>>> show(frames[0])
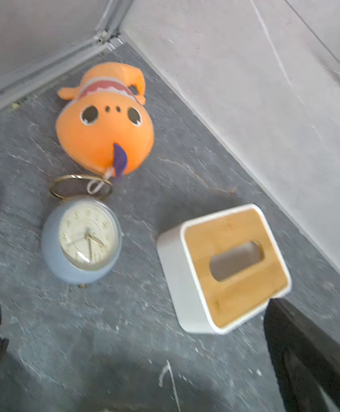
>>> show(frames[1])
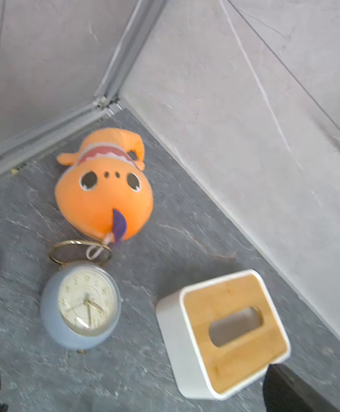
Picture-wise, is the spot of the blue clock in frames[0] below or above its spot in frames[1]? above
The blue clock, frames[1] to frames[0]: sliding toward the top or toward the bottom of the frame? toward the top
